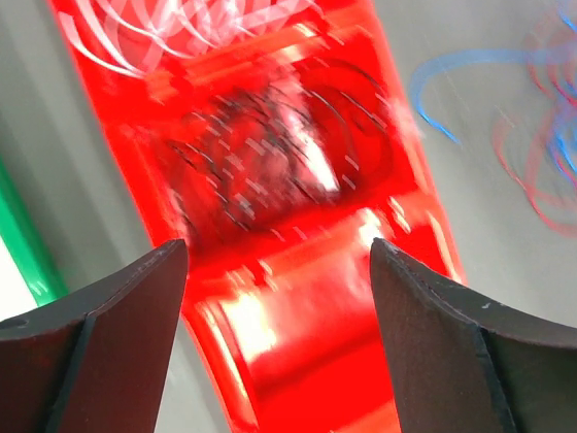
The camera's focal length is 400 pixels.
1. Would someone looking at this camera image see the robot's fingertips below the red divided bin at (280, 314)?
no
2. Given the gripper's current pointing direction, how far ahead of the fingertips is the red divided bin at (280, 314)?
52 millimetres
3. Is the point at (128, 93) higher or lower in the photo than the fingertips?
higher
